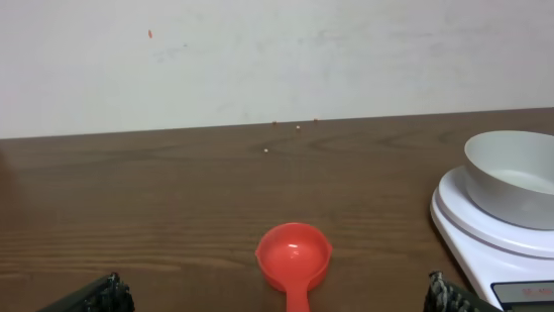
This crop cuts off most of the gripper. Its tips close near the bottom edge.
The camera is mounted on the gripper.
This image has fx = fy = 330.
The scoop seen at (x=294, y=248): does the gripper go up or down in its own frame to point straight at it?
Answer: down
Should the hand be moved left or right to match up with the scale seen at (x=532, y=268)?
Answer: right
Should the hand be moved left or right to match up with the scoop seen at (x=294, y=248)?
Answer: right
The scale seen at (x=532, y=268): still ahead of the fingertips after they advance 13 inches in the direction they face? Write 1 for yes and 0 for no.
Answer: 0
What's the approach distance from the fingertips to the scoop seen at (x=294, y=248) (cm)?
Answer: 17.8 centimeters
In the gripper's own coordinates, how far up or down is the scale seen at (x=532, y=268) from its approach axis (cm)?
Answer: 10.6 centimeters down
